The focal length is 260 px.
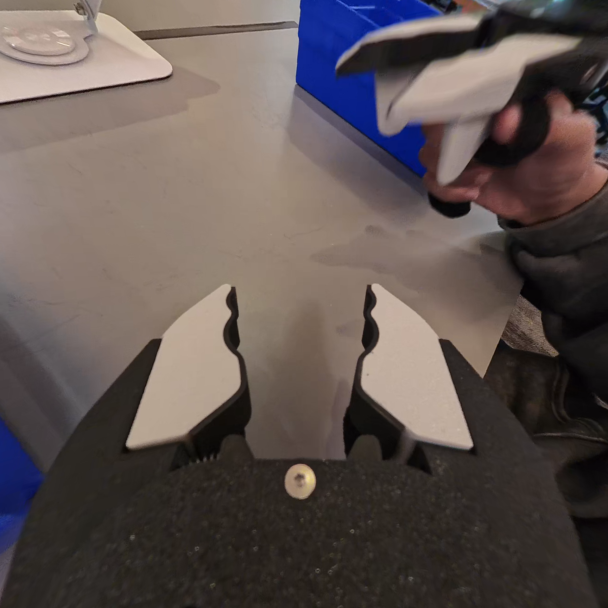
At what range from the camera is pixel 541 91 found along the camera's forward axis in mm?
123

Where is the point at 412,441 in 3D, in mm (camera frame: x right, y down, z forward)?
(26, 33, 60)

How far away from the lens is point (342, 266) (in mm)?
243

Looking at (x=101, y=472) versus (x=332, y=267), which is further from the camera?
(x=332, y=267)

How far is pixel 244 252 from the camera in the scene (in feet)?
0.736

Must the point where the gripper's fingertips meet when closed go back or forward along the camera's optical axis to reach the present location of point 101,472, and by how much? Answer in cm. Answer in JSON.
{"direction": "back", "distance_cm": 8.9}

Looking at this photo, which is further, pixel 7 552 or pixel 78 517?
pixel 7 552

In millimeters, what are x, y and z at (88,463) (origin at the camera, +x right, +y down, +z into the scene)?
(-47, 35, 55)

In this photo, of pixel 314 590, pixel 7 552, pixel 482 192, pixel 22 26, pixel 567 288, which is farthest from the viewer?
pixel 22 26

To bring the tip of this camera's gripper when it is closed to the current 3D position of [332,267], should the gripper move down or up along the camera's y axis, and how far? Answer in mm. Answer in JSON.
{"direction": "up", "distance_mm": 25}

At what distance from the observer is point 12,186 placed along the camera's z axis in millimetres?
202

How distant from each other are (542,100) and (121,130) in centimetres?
34.1

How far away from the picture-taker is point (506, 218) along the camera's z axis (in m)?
0.235

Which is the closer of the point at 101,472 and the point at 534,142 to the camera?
the point at 101,472

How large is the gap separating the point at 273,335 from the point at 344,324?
0.060m

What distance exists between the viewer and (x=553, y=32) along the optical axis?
0.436 ft

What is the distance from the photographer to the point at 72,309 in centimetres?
17.1

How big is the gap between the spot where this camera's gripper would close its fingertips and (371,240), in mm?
156

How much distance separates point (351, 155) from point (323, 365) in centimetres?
28.3

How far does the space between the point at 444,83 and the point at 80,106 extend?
1.127 feet

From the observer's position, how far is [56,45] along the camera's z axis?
27.9 centimetres

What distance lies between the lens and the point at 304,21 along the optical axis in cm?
32.5

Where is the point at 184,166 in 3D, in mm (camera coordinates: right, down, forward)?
(-120, -139, 257)

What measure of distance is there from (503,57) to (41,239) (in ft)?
0.983

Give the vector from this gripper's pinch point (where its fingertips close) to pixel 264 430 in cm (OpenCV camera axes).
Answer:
(-2.4, 9.0, 2.0)

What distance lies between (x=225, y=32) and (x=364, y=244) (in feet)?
1.505

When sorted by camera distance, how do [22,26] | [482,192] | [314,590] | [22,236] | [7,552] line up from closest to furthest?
1. [314,590]
2. [7,552]
3. [22,236]
4. [482,192]
5. [22,26]
